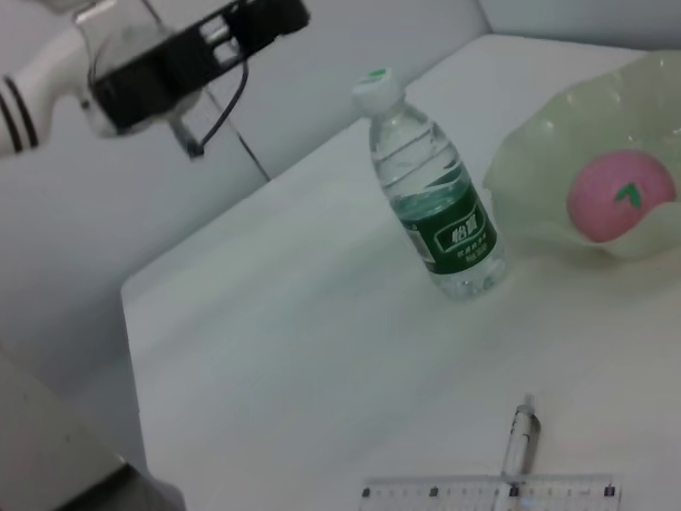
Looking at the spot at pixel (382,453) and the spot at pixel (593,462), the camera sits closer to the spot at pixel (593,462).
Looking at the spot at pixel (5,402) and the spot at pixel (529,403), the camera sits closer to the spot at pixel (529,403).
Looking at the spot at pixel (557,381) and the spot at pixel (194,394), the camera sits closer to the spot at pixel (557,381).
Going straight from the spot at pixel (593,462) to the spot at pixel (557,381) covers 6.2 cm.
